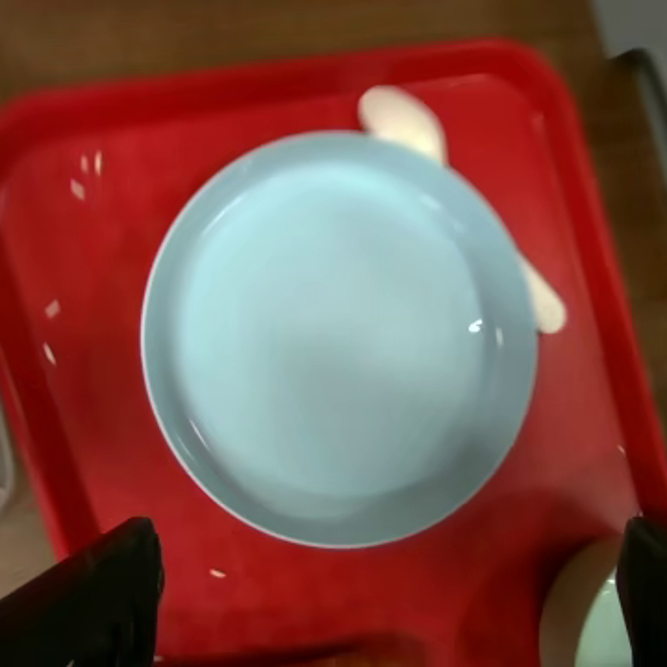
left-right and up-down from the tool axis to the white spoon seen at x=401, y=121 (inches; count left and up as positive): [-0.1, 1.5]
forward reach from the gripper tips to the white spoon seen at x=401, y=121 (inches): 9.3
